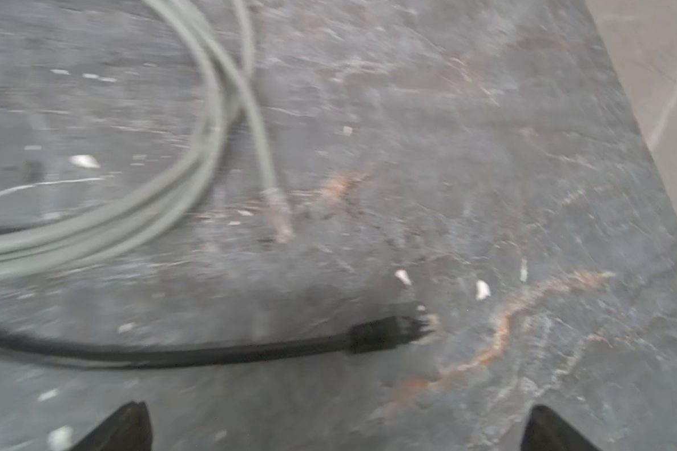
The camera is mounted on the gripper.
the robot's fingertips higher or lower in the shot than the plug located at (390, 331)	Lower
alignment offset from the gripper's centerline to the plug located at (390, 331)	Right by 2.6 centimetres / down by 4.1 centimetres
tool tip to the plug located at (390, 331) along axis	7.1 centimetres
